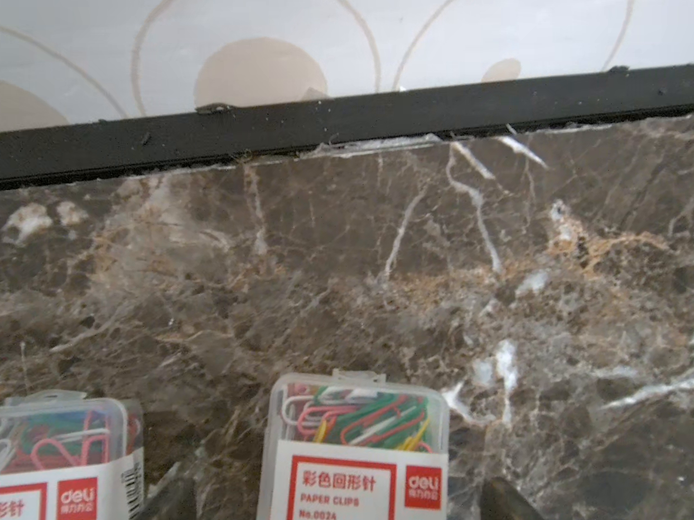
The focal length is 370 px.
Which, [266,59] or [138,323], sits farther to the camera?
[266,59]

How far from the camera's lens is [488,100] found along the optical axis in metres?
0.18

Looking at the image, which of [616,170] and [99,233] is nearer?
[99,233]

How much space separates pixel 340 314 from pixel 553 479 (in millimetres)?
90

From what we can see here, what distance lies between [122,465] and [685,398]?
0.19m

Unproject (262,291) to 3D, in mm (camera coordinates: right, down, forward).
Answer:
(-30, 11, 132)

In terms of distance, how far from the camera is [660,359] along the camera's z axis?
0.14 meters

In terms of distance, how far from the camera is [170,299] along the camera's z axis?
0.13 meters

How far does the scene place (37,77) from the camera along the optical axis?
0.14 metres

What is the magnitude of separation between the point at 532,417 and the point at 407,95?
0.14 m

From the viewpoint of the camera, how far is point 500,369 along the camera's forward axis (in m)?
0.13

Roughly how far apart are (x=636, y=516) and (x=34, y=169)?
0.843 feet

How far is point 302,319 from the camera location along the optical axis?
0.13 metres

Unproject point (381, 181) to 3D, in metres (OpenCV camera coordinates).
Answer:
(0.013, -0.028, 0.146)

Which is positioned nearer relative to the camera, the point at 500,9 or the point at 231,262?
the point at 231,262

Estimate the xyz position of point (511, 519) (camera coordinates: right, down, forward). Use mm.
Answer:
(35, 51, 77)

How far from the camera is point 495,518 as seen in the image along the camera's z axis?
0.278 feet

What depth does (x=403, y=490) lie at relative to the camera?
0.317 ft

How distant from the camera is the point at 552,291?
142 millimetres

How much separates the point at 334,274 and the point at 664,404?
127 mm

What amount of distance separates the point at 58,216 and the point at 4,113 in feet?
0.18
